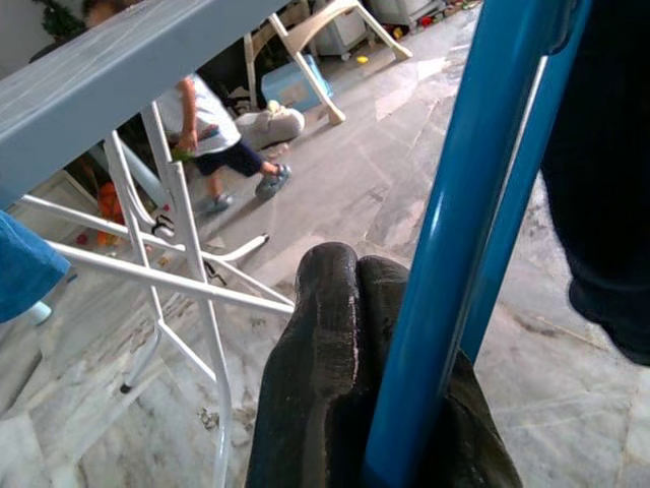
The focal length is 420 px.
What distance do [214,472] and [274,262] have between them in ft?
1.98

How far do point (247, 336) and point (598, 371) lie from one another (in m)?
0.78

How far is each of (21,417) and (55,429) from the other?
0.19 m

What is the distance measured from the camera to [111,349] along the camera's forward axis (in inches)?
50.23

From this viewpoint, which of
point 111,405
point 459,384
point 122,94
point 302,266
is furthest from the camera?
point 111,405

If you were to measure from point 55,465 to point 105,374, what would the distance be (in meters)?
0.24

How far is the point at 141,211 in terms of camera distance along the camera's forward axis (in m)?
0.85

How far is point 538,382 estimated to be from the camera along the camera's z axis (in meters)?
0.75

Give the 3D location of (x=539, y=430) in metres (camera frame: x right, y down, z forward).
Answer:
(0.358, 0.318, 0.693)

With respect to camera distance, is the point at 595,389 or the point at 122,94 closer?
the point at 122,94

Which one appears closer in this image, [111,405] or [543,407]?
[543,407]

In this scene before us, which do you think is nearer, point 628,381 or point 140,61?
point 140,61

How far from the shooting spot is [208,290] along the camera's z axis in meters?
0.71

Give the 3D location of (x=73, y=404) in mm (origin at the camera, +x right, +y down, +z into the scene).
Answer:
(-734, 462, 1172)

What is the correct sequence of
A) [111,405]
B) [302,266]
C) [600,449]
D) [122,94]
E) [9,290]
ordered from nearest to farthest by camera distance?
[302,266] < [9,290] < [122,94] < [600,449] < [111,405]

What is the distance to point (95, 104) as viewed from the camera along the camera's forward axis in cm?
36.8

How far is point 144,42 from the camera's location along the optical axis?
0.39m

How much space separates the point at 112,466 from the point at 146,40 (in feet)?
3.23

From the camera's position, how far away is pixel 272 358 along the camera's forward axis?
0.218 feet

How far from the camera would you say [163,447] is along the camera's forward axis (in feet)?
3.10

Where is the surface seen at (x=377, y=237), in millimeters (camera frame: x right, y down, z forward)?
(136, -17, 1155)

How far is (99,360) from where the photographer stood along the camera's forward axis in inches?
49.81

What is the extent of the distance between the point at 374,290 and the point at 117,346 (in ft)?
4.63
